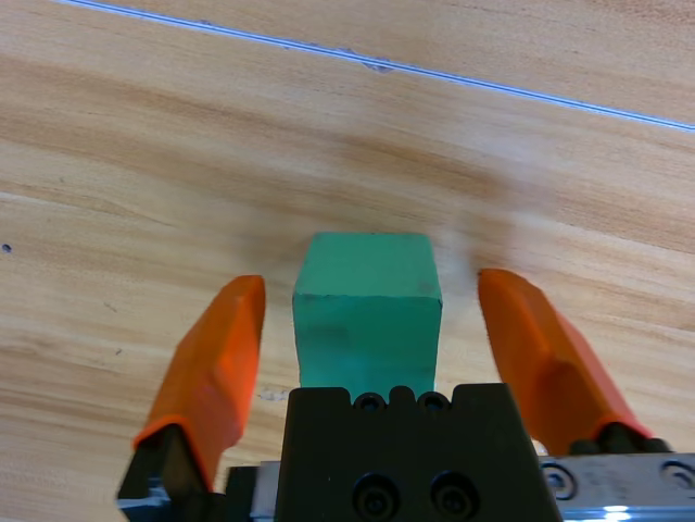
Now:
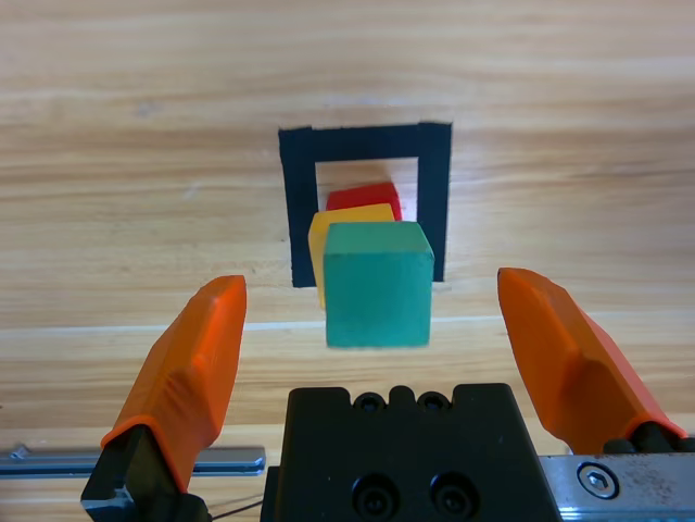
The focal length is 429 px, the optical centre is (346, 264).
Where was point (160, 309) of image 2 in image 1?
out of view
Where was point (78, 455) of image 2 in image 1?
out of view
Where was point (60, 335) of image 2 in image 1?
out of view
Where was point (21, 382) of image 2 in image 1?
out of view
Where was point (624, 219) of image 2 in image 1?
out of view
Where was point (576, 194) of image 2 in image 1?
out of view
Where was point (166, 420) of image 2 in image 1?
on the gripper
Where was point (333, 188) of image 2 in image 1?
hidden
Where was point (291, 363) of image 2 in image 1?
out of view
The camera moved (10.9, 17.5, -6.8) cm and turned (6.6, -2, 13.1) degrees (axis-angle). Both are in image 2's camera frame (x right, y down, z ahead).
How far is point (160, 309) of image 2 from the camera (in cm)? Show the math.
Same point in image 1: out of view, so can't triangulate
Depth: about 29.9 cm
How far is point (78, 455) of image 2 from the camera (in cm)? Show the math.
Same point in image 1: out of view, so can't triangulate
Depth: about 34.4 cm
